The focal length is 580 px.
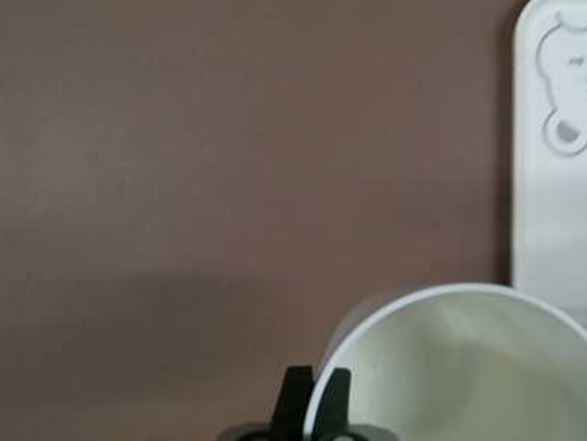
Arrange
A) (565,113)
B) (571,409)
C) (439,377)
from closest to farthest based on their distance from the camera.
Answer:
(571,409), (439,377), (565,113)

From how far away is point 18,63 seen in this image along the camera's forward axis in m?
0.357

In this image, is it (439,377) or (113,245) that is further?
(113,245)

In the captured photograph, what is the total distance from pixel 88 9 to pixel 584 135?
0.315 metres

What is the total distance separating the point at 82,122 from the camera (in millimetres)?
358

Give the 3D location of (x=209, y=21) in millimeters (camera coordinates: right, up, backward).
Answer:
(-50, 121, -351)

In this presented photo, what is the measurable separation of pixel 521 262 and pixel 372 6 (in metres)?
0.184

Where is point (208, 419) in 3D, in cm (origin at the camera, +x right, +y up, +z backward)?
(-5.2, -12.3, -36.8)

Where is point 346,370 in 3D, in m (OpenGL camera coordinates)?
(0.015, -0.041, -0.160)

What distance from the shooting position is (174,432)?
36.9 cm

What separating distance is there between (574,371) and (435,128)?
222 mm

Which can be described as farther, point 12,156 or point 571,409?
point 12,156

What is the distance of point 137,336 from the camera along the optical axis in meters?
0.366

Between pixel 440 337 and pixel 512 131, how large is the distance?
19.7 cm

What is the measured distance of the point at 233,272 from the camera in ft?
1.185

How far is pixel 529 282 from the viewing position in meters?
0.351

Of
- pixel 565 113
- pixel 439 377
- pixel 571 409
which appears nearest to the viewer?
pixel 571 409

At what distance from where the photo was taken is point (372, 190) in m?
0.355

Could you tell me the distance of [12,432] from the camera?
1.222 feet

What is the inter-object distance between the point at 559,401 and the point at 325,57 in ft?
0.817

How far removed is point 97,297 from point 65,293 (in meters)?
0.019

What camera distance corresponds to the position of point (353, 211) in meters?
0.356

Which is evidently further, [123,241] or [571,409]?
[123,241]
